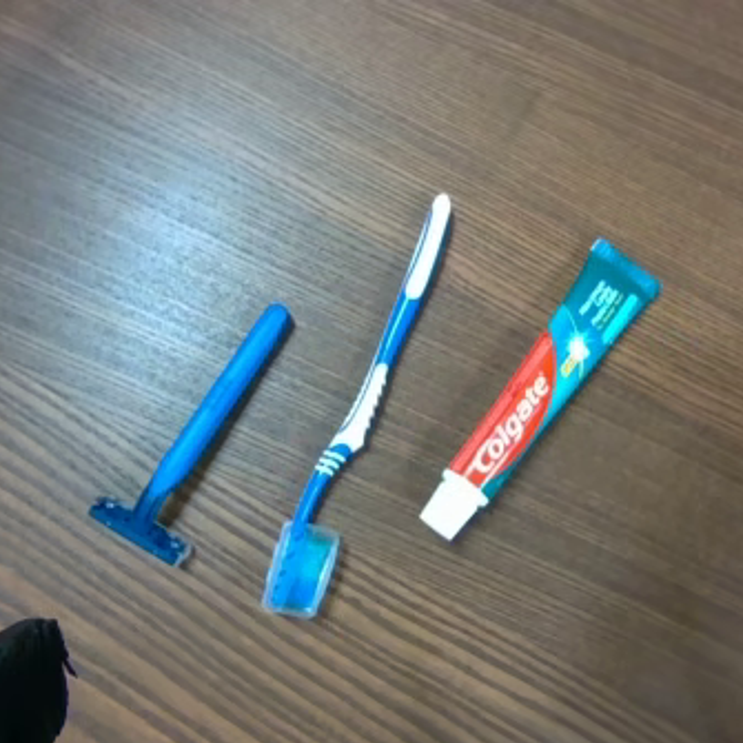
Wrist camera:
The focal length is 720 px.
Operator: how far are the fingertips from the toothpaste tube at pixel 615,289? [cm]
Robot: 24.5 cm
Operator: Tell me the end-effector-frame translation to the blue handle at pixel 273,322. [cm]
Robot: Left: 5.8 cm; down: 2.9 cm; forward: 21.0 cm
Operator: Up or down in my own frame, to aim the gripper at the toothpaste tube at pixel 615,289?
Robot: Down
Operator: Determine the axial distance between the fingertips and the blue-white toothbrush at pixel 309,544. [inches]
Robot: 6.4 in
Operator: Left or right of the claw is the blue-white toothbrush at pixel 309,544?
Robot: Left
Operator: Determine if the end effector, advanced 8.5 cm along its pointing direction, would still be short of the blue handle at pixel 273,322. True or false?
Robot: True
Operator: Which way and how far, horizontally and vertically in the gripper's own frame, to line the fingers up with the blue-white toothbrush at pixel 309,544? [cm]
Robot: Left: 4.2 cm; down: 10.6 cm
